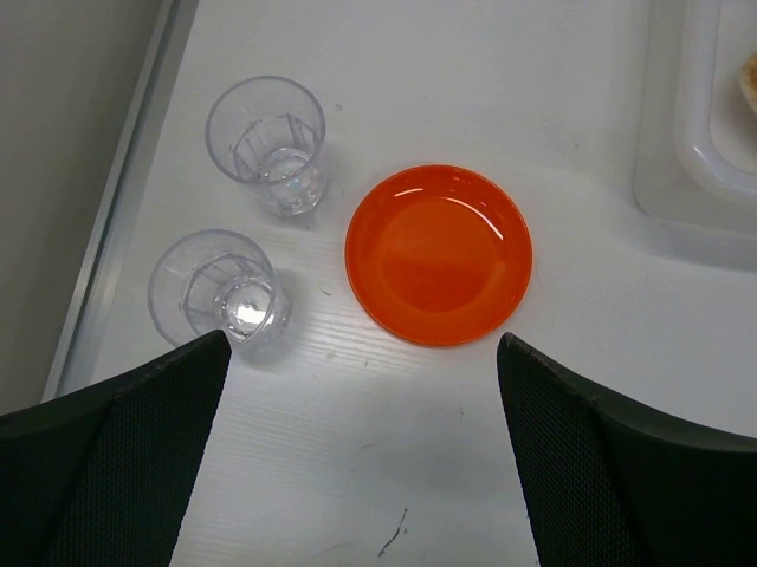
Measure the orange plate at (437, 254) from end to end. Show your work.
True span: about 15.2 cm
Edges: (345, 255), (532, 255)
Apparent span = 532 - 345 = 187 px
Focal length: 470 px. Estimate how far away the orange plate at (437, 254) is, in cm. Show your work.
Distance from the camera = focal length * true span / apparent span = 470 * 15.2 / 187 = 38.2 cm
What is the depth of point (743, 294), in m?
0.38
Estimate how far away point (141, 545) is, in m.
0.10
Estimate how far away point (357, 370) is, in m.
0.37
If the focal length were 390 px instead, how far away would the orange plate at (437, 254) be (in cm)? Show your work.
Distance from the camera = focal length * true span / apparent span = 390 * 15.2 / 187 = 31.7 cm
